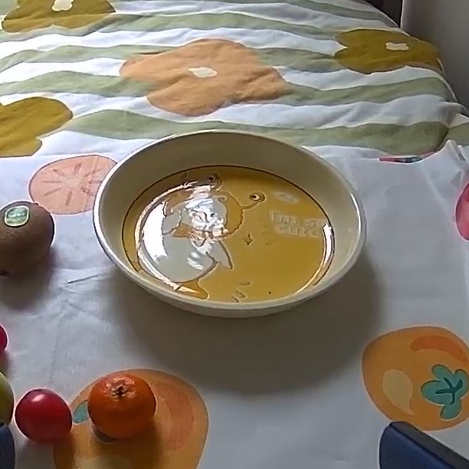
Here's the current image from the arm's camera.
> Planning a pinch grasp on the tangerine at (119, 406): how wide is it? Use a full sentence.
The real-world width of the tangerine at (119, 406) is close to 4.1 cm.
> Which object has the greater depth, the tangerine at (119, 406) or the empty yellow duck plate at (261, 235)? Use a full sentence.
Between the tangerine at (119, 406) and the empty yellow duck plate at (261, 235), the more distant from the lens is the empty yellow duck plate.
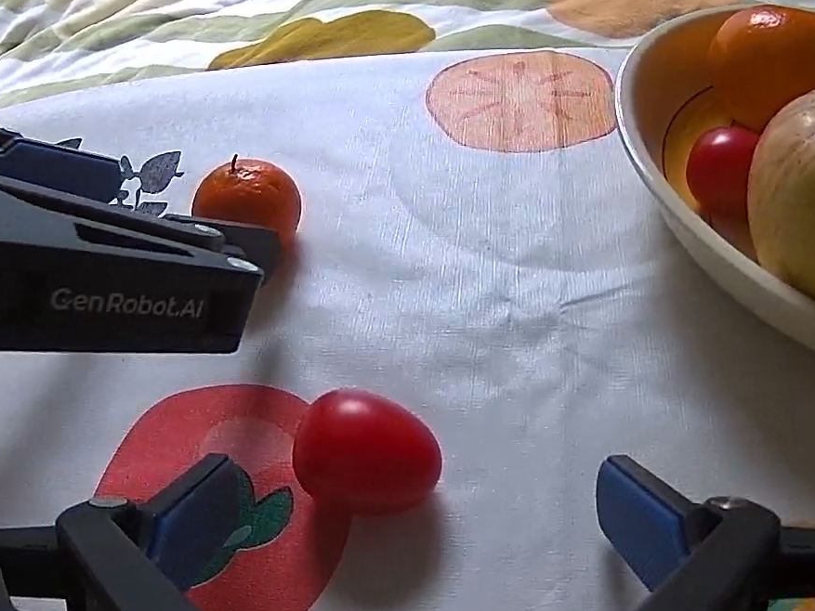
> Planning a pinch grasp on the little red tomato at (365, 450): how wide is it? Use a full sentence.
The real-world width of the little red tomato at (365, 450) is close to 3.5 cm.
